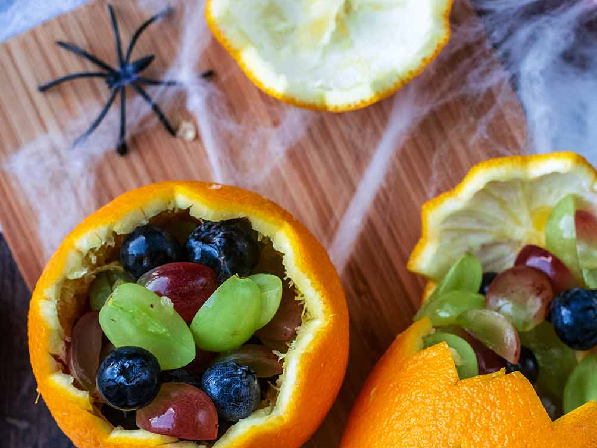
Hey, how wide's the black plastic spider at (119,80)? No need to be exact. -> 43 millimeters
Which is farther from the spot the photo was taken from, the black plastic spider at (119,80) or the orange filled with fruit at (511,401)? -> the black plastic spider
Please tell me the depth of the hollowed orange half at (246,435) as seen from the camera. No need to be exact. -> 339 millimeters
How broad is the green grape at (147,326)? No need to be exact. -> 14 millimeters
